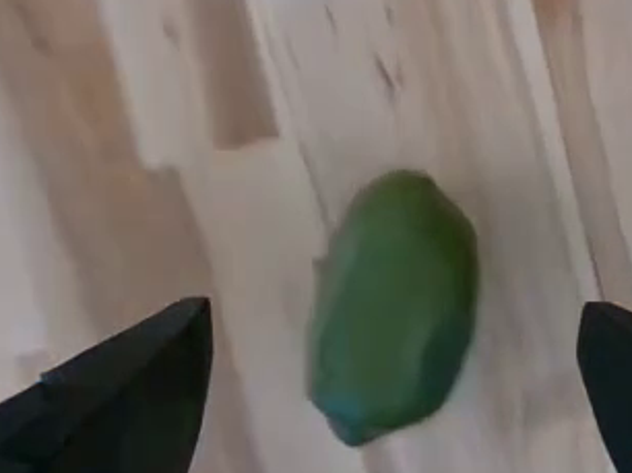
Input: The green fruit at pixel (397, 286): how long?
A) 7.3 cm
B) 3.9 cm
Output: A
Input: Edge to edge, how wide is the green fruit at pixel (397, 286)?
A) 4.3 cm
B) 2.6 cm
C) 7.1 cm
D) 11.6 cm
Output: A
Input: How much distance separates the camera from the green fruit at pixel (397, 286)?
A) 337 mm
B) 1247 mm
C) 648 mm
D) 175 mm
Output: D
